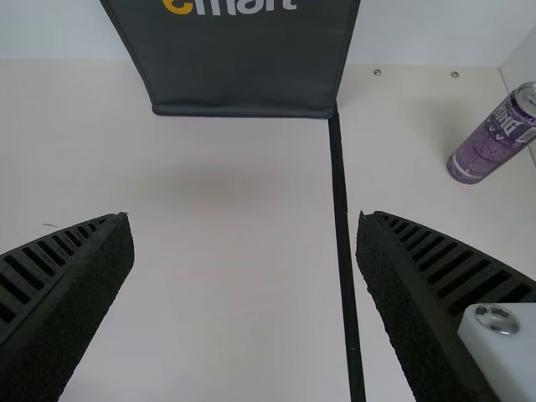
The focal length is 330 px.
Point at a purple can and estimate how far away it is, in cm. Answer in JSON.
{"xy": [493, 141], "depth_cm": 41.0}
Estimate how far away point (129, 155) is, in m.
0.504
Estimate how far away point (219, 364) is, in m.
0.388
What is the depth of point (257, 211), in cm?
47.0
